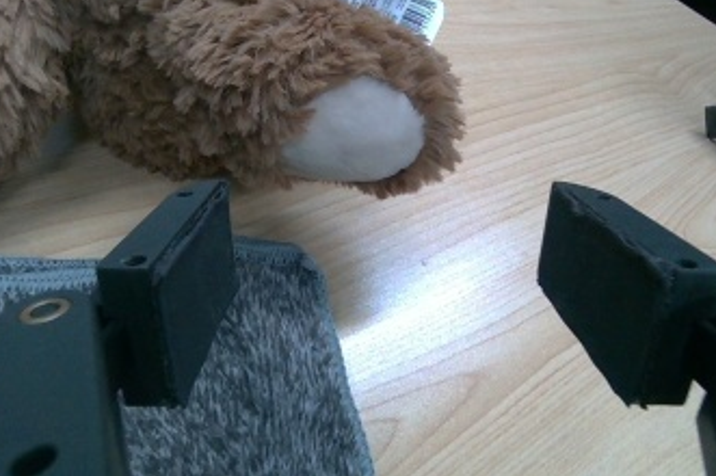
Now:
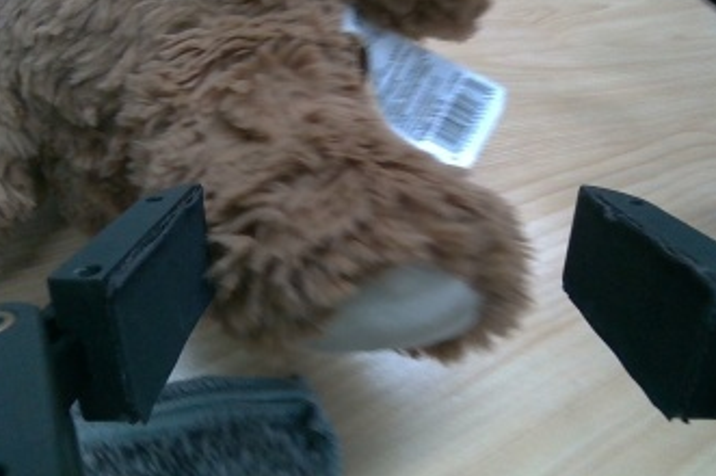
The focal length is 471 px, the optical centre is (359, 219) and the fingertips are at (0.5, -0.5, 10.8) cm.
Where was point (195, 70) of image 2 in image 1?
out of view
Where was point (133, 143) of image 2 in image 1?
[150, 26]
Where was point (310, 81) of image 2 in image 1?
out of view
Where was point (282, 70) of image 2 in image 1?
out of view
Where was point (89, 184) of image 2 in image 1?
[112, 76]
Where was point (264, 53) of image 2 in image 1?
out of view
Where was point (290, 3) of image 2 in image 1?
out of view
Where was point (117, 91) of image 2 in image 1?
out of view
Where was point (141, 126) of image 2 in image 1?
[158, 8]
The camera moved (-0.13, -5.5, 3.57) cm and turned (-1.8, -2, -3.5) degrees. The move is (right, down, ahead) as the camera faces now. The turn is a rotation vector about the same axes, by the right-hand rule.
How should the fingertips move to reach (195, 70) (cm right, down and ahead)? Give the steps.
Match in image 1: out of view, so can't triangulate
Depth ≈ 12.0 cm
Right of the camera = (x - centre x) × depth / focal length = (195 - 359) × 12.0 / 471 = -4.2 cm
Down from the camera = (y - centre y) × depth / focal length = (70 - 219) × 12.0 / 471 = -3.8 cm
From the fingertips = (right, down, depth) - fingertips = (-4.2, -3.8, 12.0) - (0.5, -0.5, 10.8) = (-4.7, -3.3, 1.2) cm
Would closing now pinch that exact spot? no
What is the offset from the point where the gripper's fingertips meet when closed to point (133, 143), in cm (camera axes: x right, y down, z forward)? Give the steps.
Match in image 1: (150, 26)
Lens distortion: small
Without the rotation = (150, 26) rotated by (1.8, 2, 3.5) degrees = (179, -1)
Disparity in y = -1 - 143 = -144 px
Pixels from centre = -1 - 219 = -220 px
Depth = (focal length × move down - pixels from centre × move ahead) / disparity = (471 × (-5.5) - (-220) × 3.57) / (-144) = (-2590.5 - (-785.4)) / (-144) = -1805.1 / (-144) = 12.5 cm
Right of the camera = (x - centre x) × depth / focal length = (133 - 359) × 12.5 / 471 = -6.0 cm
Down from the camera = (y - centre y) × depth / focal length = (143 - 219) × 12.5 / 471 = -2.0 cm
From the fingertips = (right, down, depth) - fingertips = (-6.0, -2.0, 12.5) - (0.5, -0.5, 10.8) = (-6.5, -1.5, 1.7) cm
Would closing now pinch that exact spot? no
